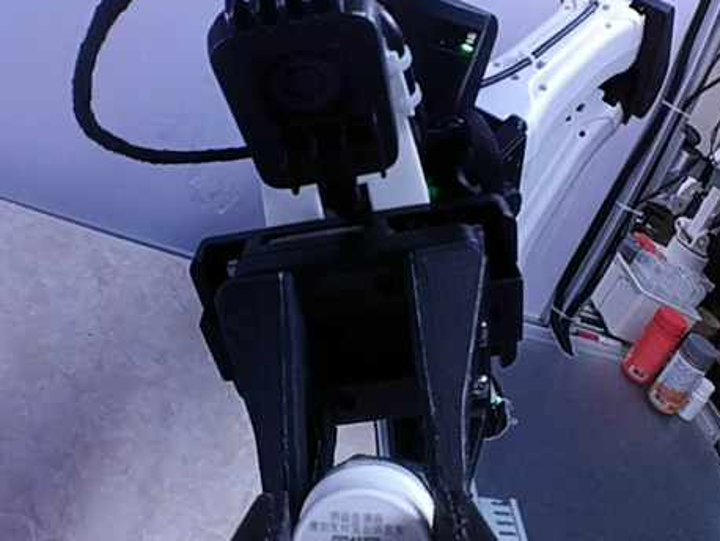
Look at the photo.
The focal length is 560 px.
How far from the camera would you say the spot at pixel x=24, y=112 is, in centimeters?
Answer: 58.3
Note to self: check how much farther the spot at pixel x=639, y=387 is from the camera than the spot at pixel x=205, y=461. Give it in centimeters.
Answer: 31.8
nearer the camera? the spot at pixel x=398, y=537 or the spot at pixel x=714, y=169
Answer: spot at pixel x=398, y=537
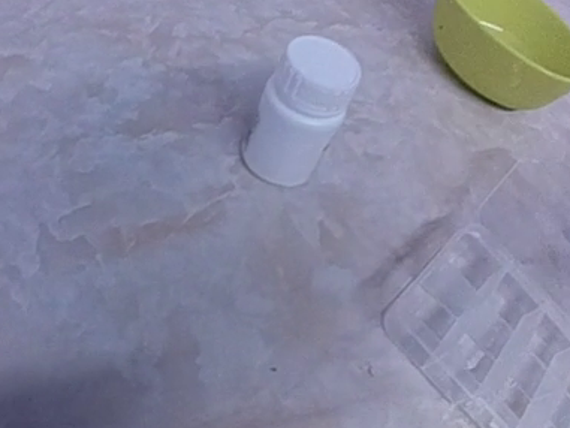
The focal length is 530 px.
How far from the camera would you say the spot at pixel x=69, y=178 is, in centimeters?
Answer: 19.3
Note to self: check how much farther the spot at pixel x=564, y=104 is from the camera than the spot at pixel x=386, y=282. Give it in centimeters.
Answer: 14.2
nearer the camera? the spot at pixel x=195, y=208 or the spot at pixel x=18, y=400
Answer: spot at pixel x=18, y=400
